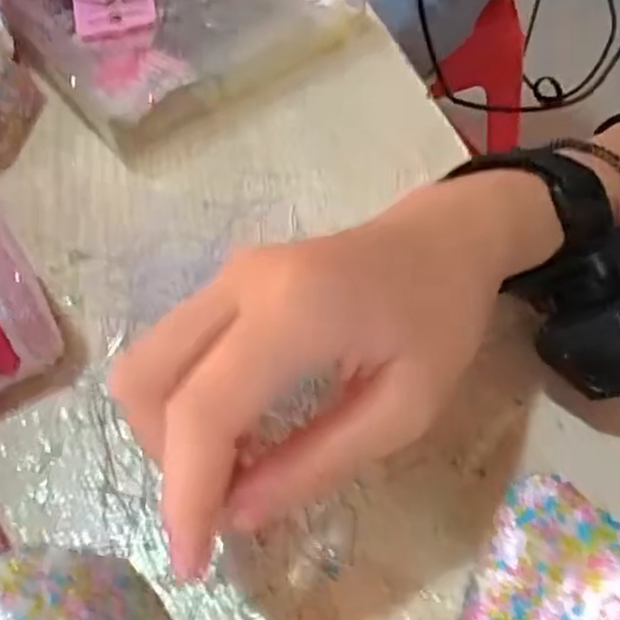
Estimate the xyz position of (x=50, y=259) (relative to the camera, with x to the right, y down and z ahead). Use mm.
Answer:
(-121, -24, 326)

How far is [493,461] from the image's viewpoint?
0.262 metres

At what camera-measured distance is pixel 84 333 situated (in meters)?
0.302

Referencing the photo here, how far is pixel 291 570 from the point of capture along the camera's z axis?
0.241m

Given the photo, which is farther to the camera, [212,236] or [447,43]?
[447,43]

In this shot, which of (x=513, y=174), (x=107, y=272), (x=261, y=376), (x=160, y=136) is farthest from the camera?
(x=160, y=136)

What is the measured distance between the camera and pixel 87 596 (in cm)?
19.4

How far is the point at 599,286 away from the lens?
24.9cm

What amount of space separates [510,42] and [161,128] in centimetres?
64.6

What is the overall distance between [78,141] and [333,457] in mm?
253

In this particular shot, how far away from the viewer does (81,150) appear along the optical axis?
1.198 feet

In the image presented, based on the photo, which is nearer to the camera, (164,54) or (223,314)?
(223,314)

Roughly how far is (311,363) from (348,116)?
0.220 meters

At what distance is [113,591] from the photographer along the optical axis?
0.671 ft

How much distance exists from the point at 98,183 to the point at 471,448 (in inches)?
8.55

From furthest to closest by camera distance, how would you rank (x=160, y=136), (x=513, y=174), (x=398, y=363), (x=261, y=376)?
(x=160, y=136) > (x=513, y=174) > (x=398, y=363) > (x=261, y=376)

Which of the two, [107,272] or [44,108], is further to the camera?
[44,108]

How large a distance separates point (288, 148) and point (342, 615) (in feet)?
0.736

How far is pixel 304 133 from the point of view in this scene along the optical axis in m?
0.370

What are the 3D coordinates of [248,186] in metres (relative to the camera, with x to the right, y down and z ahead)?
(-0.030, -0.060, 0.344)

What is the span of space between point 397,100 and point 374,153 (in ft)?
0.127

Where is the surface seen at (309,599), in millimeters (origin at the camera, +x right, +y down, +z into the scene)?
(-1, 94, 235)

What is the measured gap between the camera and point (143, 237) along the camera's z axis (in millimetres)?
331
